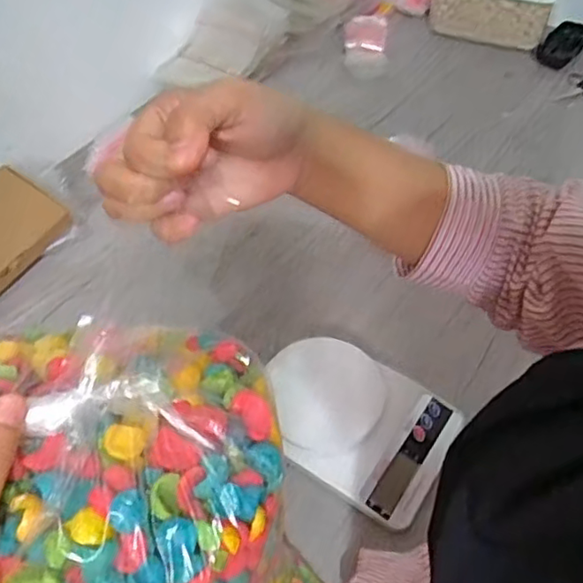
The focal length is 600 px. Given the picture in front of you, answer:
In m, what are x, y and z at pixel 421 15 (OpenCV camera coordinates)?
(0.222, -0.471, 1.024)

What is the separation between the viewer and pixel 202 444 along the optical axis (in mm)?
232

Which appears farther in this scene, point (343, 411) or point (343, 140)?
point (343, 411)

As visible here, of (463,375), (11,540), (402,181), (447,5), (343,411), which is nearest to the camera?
(11,540)

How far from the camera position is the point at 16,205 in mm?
694

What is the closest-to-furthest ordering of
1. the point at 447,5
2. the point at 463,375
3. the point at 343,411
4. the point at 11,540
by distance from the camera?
1. the point at 11,540
2. the point at 343,411
3. the point at 463,375
4. the point at 447,5

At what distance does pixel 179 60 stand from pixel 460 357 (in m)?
0.608

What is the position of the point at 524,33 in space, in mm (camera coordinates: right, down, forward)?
(355, -394, 917)

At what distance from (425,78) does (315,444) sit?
629 millimetres

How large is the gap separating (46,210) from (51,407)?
0.525 m

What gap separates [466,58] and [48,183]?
646 millimetres

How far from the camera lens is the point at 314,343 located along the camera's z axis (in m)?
0.585

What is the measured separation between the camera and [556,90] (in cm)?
87.8

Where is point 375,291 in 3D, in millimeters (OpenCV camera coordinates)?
(90, 0, 637)

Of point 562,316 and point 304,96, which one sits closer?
point 562,316

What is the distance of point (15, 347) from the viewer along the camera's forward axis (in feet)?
0.888

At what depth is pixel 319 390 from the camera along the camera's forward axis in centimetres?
54.3

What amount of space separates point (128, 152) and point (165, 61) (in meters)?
0.703

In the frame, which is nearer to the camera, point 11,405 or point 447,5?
point 11,405

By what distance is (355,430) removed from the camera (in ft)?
1.735

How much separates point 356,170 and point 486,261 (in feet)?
0.334

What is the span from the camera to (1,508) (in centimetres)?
21.7

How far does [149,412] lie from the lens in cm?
23.1
